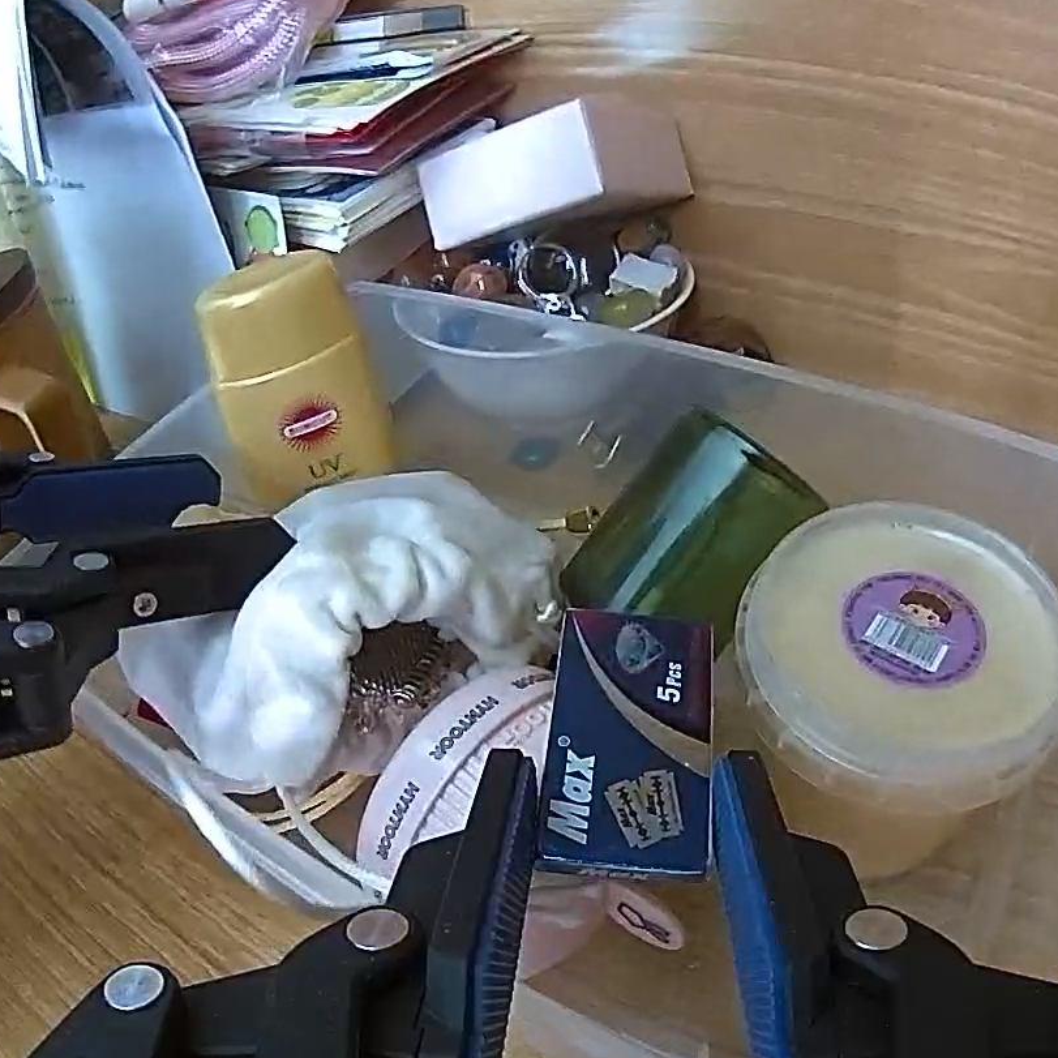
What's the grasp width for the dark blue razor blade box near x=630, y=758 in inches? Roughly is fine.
1 inch wide.
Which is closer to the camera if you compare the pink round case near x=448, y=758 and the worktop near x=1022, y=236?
Going with the pink round case.
